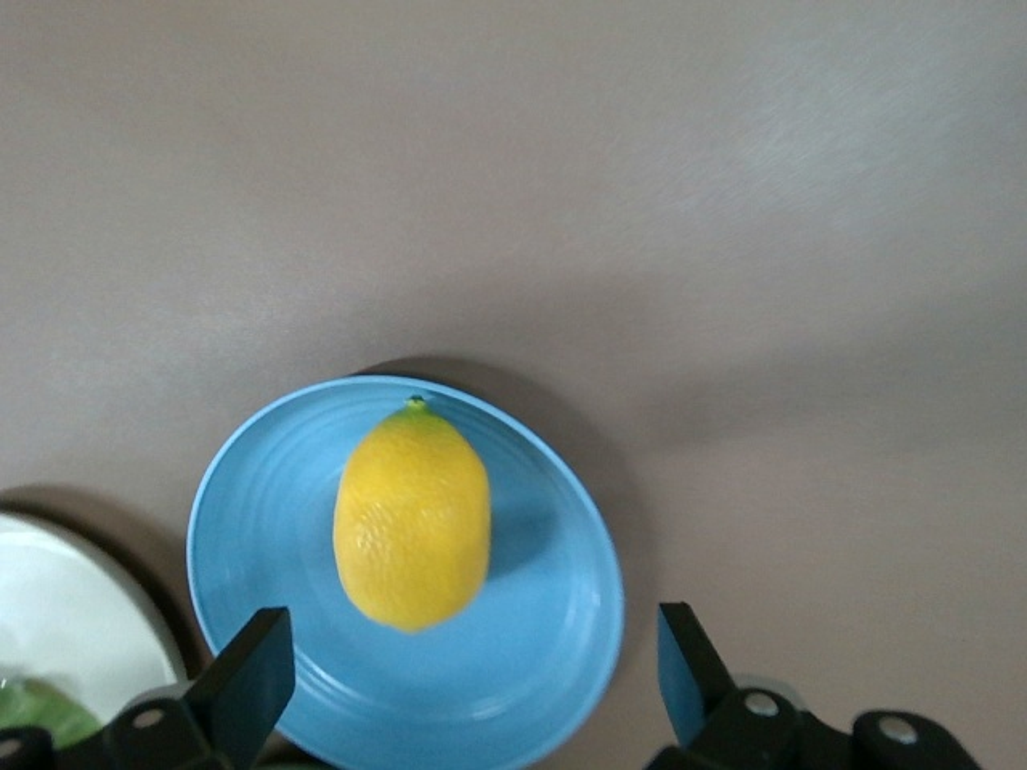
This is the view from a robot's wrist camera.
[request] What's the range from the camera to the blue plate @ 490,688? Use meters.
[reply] 0.301 meters
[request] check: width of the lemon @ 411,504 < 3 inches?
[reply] yes
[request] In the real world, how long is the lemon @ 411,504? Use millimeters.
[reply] 94 millimeters
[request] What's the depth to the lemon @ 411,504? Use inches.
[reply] 9.1 inches
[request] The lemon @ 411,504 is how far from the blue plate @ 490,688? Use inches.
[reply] 5.0 inches
